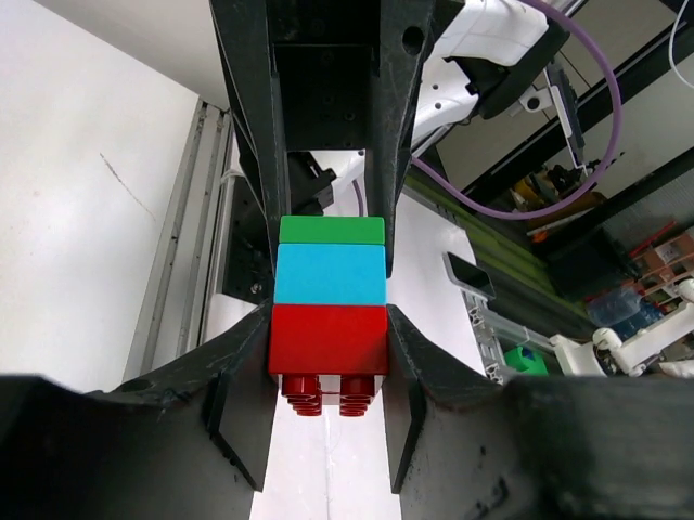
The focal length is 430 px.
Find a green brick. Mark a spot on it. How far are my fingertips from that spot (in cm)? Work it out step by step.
Where the fingertips would meet: at (329, 311), depth ≈ 14.9 cm
Green brick: at (297, 230), depth ≈ 12.9 cm
Ahead = object depth − fingertip depth = 12.9 − 14.9 = -2.0 cm
Right of the fingertips ≈ -0.9 cm
Down from the fingertips ≈ -2.7 cm
Straight-line distance = √(ahead² + right² + down²) = √((-2.0)² + (-0.9)² + (-2.7)²) = 3.5 cm
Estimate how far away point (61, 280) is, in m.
0.376
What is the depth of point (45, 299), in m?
0.359
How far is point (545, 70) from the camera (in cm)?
64.8
